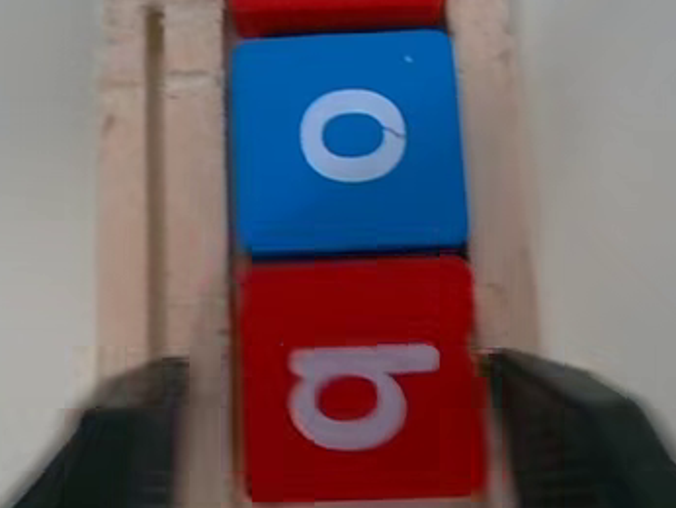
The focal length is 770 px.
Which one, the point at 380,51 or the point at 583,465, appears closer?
the point at 583,465

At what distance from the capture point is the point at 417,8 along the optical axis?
110mm

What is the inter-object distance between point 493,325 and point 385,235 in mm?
20

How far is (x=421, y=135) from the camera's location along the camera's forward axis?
106 mm

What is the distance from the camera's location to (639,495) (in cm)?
6.8

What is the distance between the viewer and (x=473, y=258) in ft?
0.36

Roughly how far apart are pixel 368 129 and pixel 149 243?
1.41 inches

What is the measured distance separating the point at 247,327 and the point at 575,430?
1.63 inches

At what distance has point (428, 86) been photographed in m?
0.11

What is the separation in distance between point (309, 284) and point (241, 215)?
1.4cm

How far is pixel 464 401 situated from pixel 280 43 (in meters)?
0.06

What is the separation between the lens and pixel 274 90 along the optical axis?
0.11 meters

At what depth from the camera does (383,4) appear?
110 millimetres

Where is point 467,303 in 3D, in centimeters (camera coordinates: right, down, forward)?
(1.7, 0.7, 10.1)

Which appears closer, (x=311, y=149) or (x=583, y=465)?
(x=583, y=465)

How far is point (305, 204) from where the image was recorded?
0.343 ft

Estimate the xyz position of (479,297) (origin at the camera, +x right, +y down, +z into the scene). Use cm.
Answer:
(1.9, 0.6, 10.6)

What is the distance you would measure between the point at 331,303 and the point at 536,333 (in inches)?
1.27

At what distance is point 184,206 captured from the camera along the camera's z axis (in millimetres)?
114

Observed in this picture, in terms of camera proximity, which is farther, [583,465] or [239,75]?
[239,75]

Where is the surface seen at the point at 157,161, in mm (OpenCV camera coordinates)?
(-27, -14, 116)
